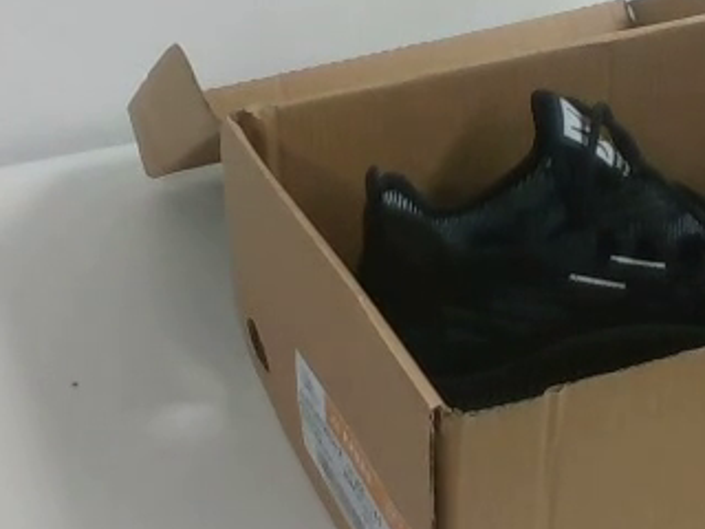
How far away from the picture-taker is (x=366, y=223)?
1.694 ft

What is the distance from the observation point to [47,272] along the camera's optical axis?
2.201 feet

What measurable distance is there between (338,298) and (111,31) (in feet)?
1.245

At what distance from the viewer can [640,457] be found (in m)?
0.405

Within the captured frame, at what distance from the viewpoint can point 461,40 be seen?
2.528ft

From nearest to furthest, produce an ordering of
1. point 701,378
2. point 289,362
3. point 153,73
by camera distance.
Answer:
point 701,378 → point 289,362 → point 153,73

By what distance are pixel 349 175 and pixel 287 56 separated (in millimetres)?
249

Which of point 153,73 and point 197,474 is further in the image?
point 153,73

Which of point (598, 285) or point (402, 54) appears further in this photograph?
point (402, 54)

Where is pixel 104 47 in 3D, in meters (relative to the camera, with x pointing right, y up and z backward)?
(-0.141, 0.124, -0.759)

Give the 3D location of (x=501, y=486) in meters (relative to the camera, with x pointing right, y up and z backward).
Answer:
(0.043, -0.064, -0.392)

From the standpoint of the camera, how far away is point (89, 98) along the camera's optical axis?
2.537ft

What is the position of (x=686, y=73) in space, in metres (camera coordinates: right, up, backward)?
(0.149, 0.085, -0.594)

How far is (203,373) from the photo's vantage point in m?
0.598

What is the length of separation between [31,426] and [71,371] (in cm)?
3.9

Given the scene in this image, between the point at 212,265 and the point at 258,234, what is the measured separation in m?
0.159

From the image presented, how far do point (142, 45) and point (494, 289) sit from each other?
0.330 metres

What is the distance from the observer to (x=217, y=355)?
0.609m

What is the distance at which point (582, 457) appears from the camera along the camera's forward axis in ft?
1.303

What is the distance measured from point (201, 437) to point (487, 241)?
147 mm

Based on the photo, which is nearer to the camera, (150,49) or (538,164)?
(538,164)

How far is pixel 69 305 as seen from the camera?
646 millimetres

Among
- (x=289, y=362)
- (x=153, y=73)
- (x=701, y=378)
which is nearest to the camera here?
(x=701, y=378)
